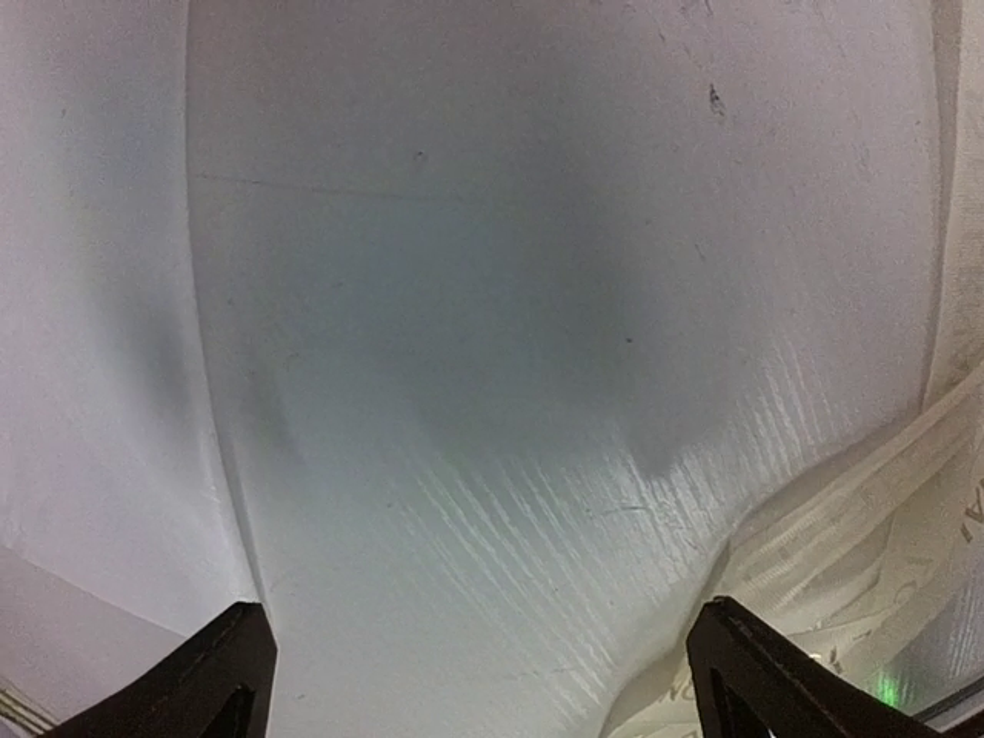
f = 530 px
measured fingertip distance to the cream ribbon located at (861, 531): 10.1 centimeters
